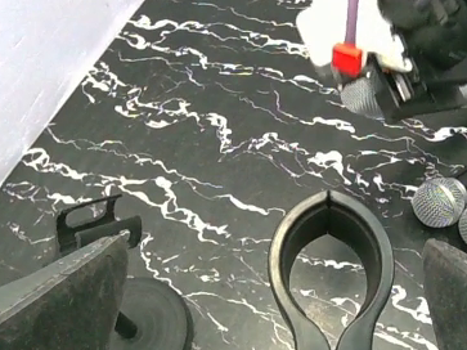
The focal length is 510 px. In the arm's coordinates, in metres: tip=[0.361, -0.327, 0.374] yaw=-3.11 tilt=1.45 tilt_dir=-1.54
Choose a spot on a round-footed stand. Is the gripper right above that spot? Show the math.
Round-footed stand: at (151, 342)
Where the gripper would land: (278, 284)
Offset right in the image: about -0.138 m
Offset up in the image: about 0.071 m (measured in the arm's xy plane; from this camera angle, the point appears below the landing spot)
Image right, in the arm's axes = (cos(yaw), sin(yaw)) = (cos(-3.11), sin(-3.11)) = (-1.000, -0.032)
Image up, in the arm's axes = (-sin(yaw), cos(yaw)) = (0.032, -1.000)
Move = offset right * image right + offset up * image up = -0.138 * (-1.000, -0.032) + 0.071 * (0.032, -1.000) = (0.140, -0.067) m
New position = tip + move = (0.361, -0.327) + (0.140, -0.067) = (0.501, -0.394) m
Length of the move = sqrt(0.140^2 + (-0.067)^2) = 0.155 m
Lined up (within 0.02 m)? 0.155 >= 0.02, so no
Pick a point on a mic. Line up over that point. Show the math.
Mic: at (439, 201)
Where the gripper would land: (278, 284)
Offset right in the image: about 0.145 m
Offset up in the image: about 0.199 m
Image right, in the arm's axes = (cos(yaw), sin(yaw)) = (cos(-3.11), sin(-3.11)) = (-1.000, -0.032)
Image up, in the arm's axes = (-sin(yaw), cos(yaw)) = (0.032, -1.000)
Move = offset right * image right + offset up * image up = 0.145 * (-1.000, -0.032) + 0.199 * (0.032, -1.000) = (-0.139, -0.204) m
New position = tip + move = (0.361, -0.327) + (-0.139, -0.204) = (0.222, -0.531) m
Length of the move = sqrt((-0.139)^2 + (-0.204)^2) = 0.247 m
Lined up to begin with (within 0.02 m)? 0.247 >= 0.02, so no
